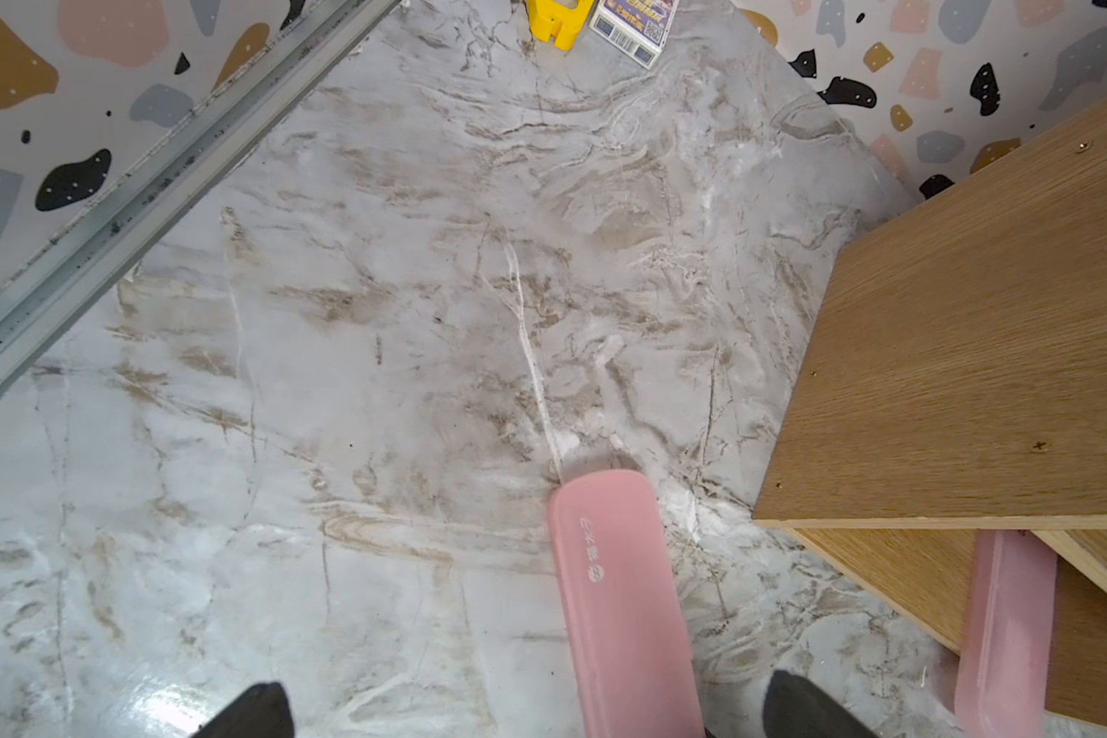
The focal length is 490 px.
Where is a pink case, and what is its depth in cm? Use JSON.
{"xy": [632, 650], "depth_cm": 29.9}
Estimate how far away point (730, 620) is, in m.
0.350
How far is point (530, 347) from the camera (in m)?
0.334
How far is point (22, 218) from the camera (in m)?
0.278
